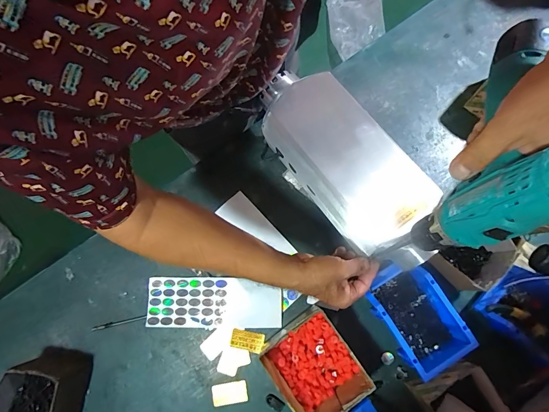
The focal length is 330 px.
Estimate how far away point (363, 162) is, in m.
0.493
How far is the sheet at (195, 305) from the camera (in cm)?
64.7
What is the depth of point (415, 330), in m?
0.555
